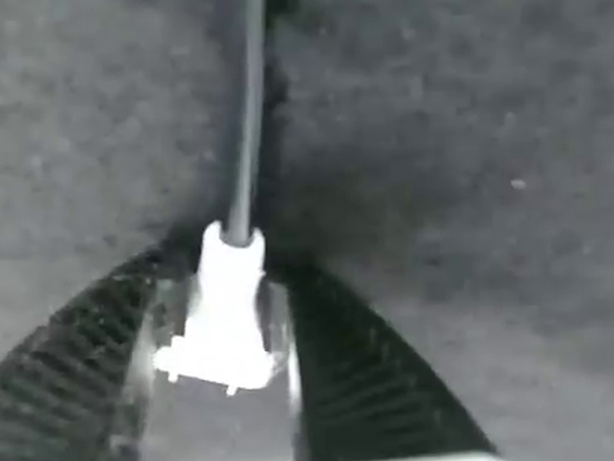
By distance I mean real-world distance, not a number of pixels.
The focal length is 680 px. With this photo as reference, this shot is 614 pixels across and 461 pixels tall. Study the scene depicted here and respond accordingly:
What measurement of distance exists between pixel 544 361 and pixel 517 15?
3.43 inches

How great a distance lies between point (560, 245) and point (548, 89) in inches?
1.32

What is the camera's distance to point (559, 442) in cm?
17.8

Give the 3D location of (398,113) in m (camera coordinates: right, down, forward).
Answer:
(0.011, -0.015, 0.086)

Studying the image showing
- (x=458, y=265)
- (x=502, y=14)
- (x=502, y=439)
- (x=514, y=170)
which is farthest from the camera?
(x=502, y=439)

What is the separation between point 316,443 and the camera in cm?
9.0

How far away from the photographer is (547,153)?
89 mm

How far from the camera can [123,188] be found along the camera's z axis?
0.108 m

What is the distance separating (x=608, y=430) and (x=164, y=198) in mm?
119

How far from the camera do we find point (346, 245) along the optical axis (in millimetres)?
114

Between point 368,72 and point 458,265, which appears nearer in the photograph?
point 368,72

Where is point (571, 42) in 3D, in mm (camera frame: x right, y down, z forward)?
(28, -20, 74)

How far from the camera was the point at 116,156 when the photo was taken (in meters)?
0.101

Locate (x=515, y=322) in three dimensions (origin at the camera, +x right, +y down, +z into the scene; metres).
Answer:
(0.037, 0.016, 0.129)

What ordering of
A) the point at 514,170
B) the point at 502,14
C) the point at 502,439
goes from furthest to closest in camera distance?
the point at 502,439
the point at 514,170
the point at 502,14

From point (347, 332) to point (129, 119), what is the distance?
4.6cm

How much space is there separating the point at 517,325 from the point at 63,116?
3.43 inches

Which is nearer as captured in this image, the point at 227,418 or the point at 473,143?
the point at 473,143

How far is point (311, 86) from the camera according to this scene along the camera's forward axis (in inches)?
3.29

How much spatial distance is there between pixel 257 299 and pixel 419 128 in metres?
0.047

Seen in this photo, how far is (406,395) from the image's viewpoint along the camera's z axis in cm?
9.6

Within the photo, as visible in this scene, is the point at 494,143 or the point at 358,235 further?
the point at 358,235

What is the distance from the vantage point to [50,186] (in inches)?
4.38
